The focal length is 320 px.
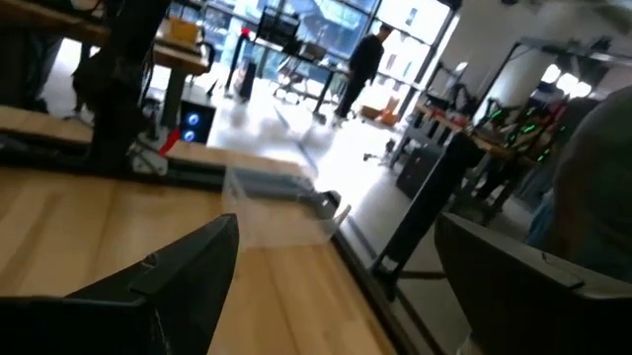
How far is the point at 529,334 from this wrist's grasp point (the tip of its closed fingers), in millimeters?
56

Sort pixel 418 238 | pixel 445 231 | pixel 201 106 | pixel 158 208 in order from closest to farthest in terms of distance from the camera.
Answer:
1. pixel 445 231
2. pixel 158 208
3. pixel 418 238
4. pixel 201 106

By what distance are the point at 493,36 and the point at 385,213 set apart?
10.641 ft

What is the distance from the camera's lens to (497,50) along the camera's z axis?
436.4 cm

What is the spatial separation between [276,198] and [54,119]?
1.400ft

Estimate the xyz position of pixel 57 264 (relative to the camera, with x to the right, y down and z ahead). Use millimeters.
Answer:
(-276, 95, 339)

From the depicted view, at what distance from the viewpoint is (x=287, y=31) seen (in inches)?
162.12

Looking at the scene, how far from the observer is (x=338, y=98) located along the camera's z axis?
4.92 meters

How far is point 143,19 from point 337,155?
335.0 cm

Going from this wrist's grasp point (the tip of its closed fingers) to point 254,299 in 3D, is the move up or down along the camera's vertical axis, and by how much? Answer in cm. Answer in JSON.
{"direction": "down", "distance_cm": 13.6}

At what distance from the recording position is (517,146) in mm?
3562

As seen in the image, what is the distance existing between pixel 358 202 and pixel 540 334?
9.320 ft

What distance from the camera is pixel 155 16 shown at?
16.93 inches

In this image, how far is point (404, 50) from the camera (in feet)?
15.95

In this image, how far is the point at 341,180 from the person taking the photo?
315.6cm

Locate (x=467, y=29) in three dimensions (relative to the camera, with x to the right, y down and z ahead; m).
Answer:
(2.142, -2.079, 4.490)

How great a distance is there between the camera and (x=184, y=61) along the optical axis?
1363 mm

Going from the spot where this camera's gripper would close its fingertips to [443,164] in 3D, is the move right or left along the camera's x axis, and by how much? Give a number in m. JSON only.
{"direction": "right", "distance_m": 0.604}

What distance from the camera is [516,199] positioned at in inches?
171.62

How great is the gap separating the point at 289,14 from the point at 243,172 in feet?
13.05

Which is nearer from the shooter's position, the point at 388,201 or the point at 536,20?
the point at 388,201

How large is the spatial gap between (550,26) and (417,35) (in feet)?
5.50

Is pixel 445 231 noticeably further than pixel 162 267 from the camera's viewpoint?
Yes

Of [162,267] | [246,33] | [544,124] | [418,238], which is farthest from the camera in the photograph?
[246,33]

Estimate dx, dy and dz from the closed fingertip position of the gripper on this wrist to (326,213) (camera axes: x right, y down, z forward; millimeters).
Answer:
(10, 54, 518)

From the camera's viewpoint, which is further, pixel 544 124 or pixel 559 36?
pixel 559 36

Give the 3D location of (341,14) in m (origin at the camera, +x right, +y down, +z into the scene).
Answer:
(0.358, -2.272, 4.475)
